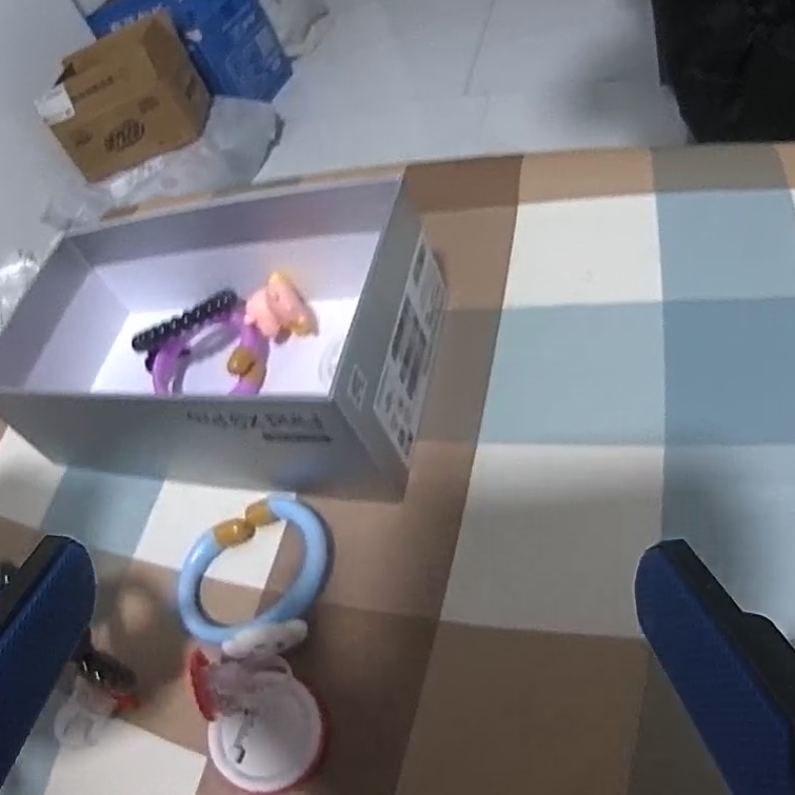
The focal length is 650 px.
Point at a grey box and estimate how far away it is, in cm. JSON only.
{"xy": [336, 414], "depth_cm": 17.4}
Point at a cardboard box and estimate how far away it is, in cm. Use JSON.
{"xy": [125, 100], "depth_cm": 102.8}
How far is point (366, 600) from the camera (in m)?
0.19
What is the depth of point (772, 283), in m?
0.21
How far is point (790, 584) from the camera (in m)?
0.15
